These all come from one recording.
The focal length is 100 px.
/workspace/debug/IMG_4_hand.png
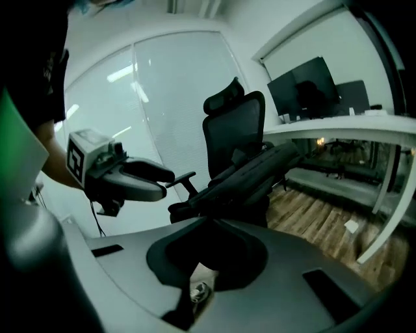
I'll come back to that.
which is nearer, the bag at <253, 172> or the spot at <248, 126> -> bag at <253, 172>
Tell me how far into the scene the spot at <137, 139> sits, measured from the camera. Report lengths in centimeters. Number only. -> 80.1
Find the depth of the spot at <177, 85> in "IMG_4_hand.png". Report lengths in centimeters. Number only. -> 80.1
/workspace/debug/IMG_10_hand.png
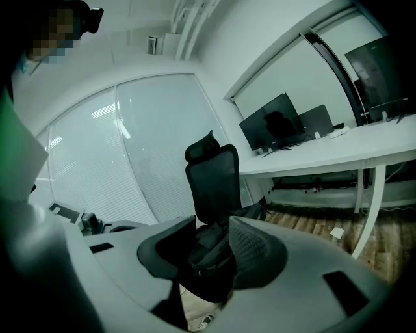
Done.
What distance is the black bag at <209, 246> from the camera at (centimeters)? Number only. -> 22.2
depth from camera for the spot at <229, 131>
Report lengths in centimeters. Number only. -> 134.0
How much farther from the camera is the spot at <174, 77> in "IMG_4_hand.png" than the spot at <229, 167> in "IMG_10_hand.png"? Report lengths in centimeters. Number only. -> 14.5
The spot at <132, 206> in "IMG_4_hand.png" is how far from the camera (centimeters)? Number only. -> 84.9
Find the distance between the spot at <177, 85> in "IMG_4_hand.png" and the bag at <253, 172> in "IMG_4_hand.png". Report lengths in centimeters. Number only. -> 112.6
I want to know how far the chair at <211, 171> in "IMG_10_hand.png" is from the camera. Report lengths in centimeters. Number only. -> 72.9
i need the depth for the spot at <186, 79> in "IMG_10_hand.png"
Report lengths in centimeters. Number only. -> 122.2
